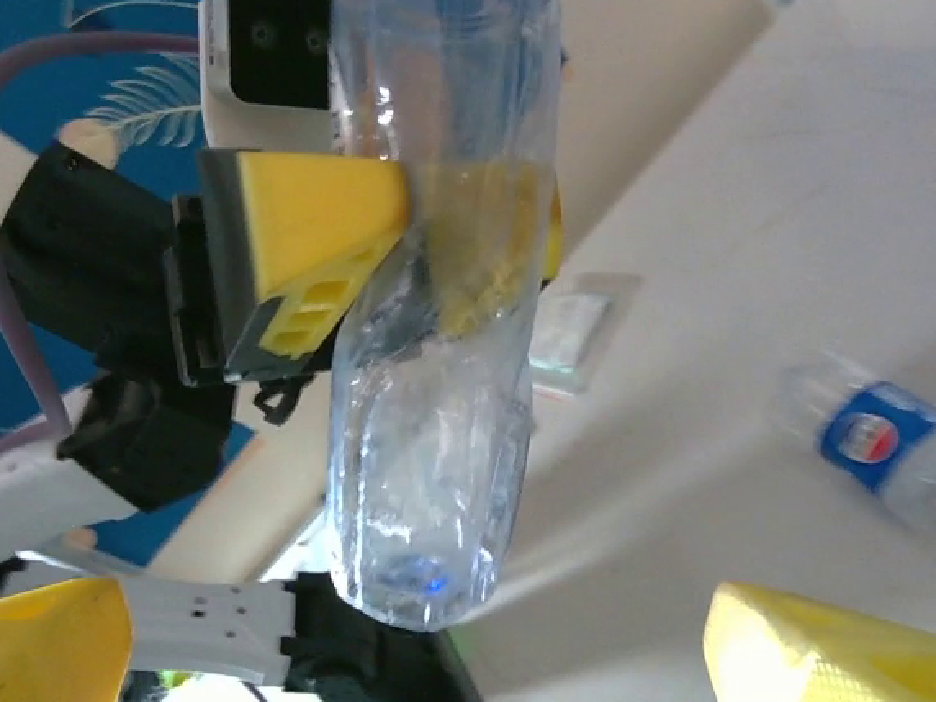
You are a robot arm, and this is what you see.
[INFO] the blue-labelled bottle at (871, 439) axial distance ahead of gripper: 22.4 cm
[INFO] left/right shift for the blue-labelled bottle at (871, 439): 24.4 cm to the right
